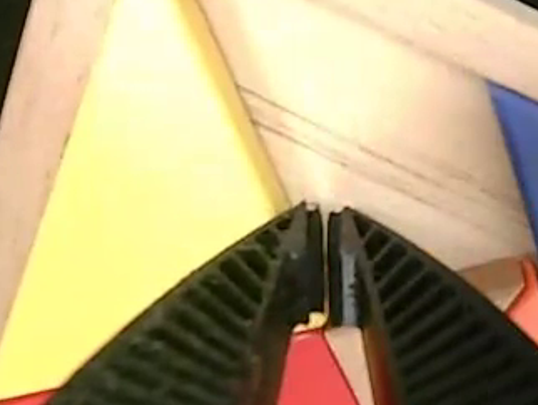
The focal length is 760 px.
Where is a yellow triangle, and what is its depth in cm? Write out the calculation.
Location: (164, 181)
Edges: (61, 163), (253, 228)
Apparent size = sqrt((253 - 61)**2 + (228 - 163)**2) = 203 px
Physical size ~ 3.1 cm
Distance = focal length * physical size / apparent size = 760 * 3.1 / 203 = 11.6 cm
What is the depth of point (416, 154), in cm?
12.1
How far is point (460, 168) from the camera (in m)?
0.12
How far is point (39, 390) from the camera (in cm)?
14.3
